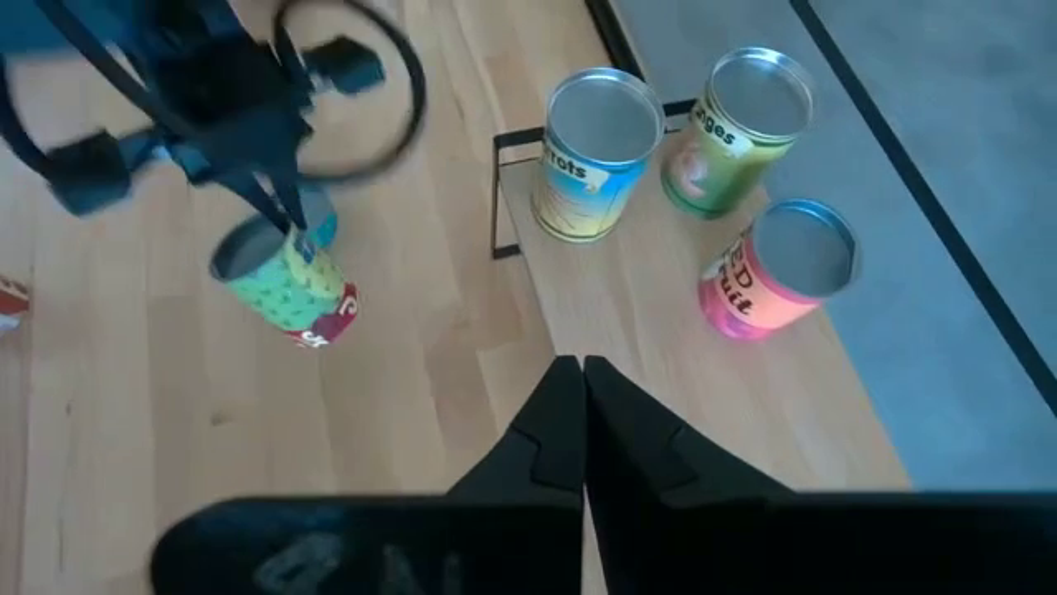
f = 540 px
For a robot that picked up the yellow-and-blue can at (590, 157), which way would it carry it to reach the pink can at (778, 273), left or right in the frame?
Right
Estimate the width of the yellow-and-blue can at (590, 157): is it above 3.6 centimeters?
Yes
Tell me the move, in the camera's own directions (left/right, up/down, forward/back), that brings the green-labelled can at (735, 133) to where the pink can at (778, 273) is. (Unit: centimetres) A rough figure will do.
Right by 2 centimeters, down by 8 centimeters, back by 2 centimeters
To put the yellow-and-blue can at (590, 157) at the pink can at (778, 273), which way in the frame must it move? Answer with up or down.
Down
